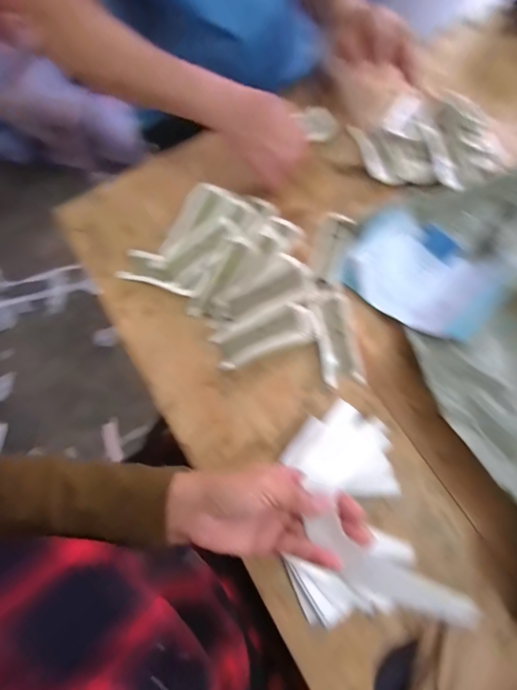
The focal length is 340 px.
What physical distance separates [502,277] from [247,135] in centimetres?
37.4

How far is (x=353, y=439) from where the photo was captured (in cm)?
39.2

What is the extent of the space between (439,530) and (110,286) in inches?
20.08

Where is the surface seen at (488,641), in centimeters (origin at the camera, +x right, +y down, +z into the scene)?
(21.6, 28.0, 31.6)

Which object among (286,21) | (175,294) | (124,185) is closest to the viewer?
(175,294)

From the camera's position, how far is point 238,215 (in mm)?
461

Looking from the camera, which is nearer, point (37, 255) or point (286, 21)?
point (286, 21)

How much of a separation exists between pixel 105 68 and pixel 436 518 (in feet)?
2.266

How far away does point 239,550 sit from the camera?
27.0cm

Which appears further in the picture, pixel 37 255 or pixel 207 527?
pixel 37 255

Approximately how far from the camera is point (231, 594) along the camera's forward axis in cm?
39.2

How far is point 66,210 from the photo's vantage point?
1.622 feet

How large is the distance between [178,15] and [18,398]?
49.40 inches

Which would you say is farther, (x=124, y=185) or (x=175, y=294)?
(x=124, y=185)

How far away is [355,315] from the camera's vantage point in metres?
0.434

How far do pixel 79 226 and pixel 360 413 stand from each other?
18.48 inches

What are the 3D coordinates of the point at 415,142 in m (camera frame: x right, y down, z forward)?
(0.230, -0.297, 0.493)

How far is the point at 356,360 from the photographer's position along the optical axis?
419mm

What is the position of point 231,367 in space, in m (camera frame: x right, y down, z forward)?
(-0.034, 0.028, 0.423)

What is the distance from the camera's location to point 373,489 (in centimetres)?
37.9

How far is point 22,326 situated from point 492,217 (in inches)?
55.70

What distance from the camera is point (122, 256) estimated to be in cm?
49.6

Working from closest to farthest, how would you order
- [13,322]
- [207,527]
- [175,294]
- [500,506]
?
[207,527] → [500,506] → [175,294] → [13,322]
